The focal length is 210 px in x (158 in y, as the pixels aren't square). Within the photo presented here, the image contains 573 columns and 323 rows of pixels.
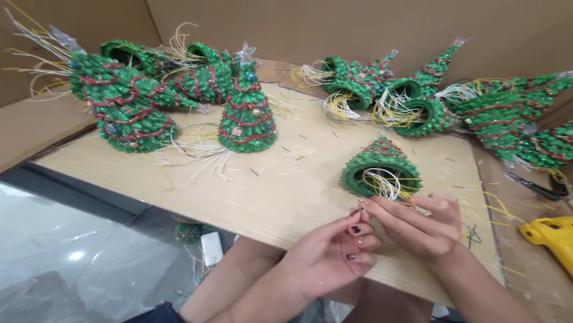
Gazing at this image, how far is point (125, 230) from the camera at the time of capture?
977 millimetres

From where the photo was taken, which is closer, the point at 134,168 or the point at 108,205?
the point at 134,168

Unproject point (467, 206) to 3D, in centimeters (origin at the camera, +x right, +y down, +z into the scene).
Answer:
(28.9, 9.4, 33.0)

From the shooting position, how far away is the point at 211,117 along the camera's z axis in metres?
0.41

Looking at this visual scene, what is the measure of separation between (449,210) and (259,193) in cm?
22.1

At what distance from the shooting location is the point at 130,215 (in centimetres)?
94.9

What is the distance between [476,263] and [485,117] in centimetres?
34.6

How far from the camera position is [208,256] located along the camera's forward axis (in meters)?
0.87

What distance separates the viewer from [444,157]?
410 millimetres

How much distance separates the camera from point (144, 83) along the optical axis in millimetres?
355

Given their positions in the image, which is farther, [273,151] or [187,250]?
[187,250]

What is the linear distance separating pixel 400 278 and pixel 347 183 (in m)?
0.16

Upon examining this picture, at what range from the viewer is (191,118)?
1.318 feet

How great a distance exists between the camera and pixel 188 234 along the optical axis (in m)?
0.87

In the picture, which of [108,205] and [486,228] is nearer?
[486,228]

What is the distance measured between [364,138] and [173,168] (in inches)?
13.84

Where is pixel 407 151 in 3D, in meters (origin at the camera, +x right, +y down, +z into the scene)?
(0.241, -0.028, 0.409)

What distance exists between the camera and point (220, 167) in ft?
1.08

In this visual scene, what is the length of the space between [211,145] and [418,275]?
367 millimetres

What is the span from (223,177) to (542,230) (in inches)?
17.64

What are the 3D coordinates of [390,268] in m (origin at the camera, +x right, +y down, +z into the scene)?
(0.127, 0.170, 0.258)
